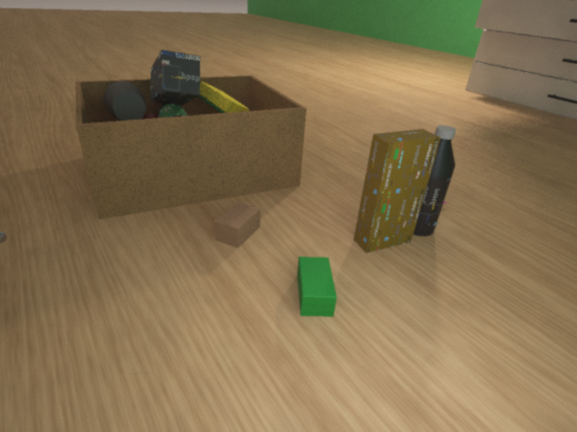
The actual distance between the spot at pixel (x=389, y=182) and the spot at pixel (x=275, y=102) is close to 385mm.
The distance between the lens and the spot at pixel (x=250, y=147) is 718mm.
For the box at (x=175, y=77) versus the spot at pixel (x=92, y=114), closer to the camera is the box at (x=175, y=77).
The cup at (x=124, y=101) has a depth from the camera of 722mm.
